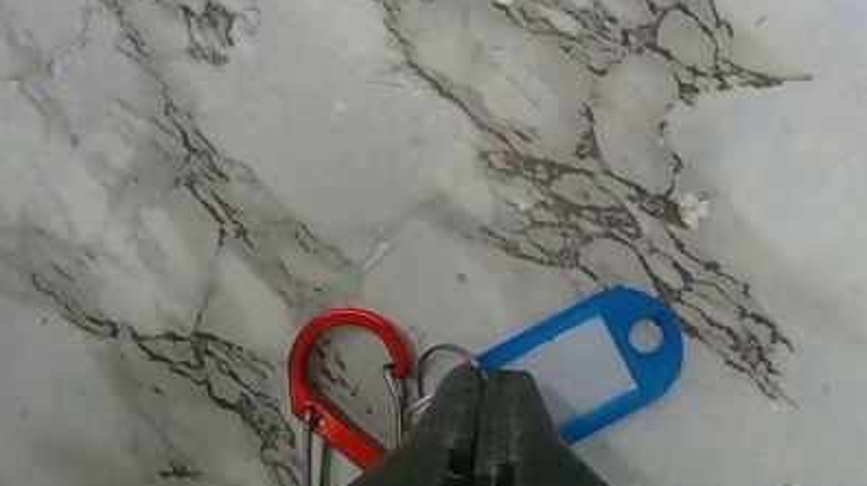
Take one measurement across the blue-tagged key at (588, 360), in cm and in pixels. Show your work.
Physical size ~ 2.2 cm
Opposite edges: (563, 312), (619, 419)
Size in pixels = sqrt((619 - 563)**2 + (419 - 312)**2) = 121 px
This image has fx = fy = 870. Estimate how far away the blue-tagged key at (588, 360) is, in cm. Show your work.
Depth = focal length * physical size / size in pixels = 870 * 2.2 / 121 = 15.8 cm
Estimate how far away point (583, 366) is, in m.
0.159
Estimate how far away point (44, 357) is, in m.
0.168
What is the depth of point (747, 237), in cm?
15.7
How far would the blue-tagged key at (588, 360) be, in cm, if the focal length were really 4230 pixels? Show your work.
Depth = focal length * physical size / size in pixels = 4230 * 2.2 / 121 = 76.9 cm
